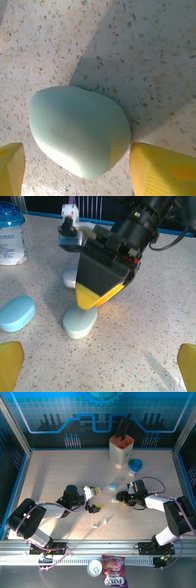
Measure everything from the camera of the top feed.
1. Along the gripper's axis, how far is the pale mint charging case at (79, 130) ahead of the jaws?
0.6 centimetres
